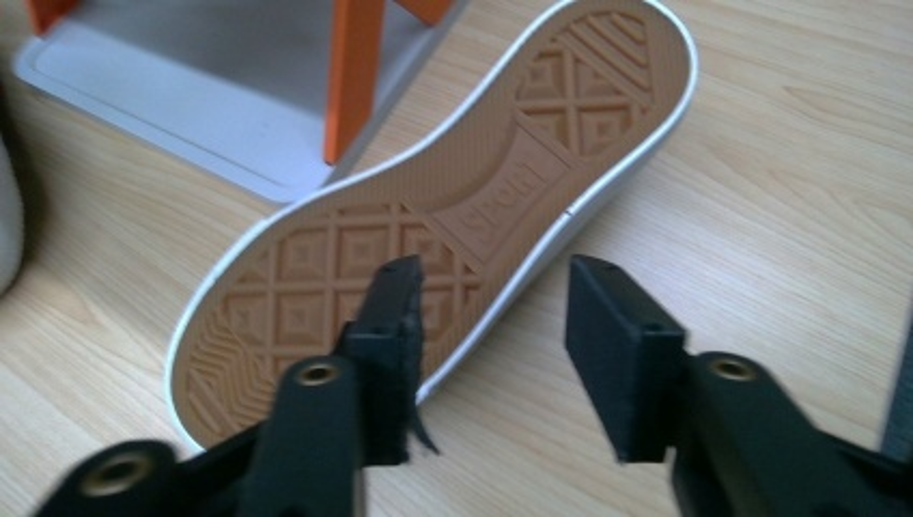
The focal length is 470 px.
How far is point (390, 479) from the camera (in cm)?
19.7
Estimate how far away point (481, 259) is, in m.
0.17
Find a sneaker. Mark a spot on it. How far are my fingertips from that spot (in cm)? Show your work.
Where the fingertips would meet: at (492, 285), depth ≈ 11.2 cm
Sneaker: at (483, 199), depth ≈ 17.5 cm
Forward = object depth − fingertip depth = 17.5 − 11.2 = 6.3 cm
Right of the fingertips ≈ 0.2 cm
Down from the fingertips ≈ -2.9 cm
Distance = √(forward² + right² + down²) = √(6.3² + 0.2² + (-2.9)²) = 6.9 cm
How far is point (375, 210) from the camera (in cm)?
17.7
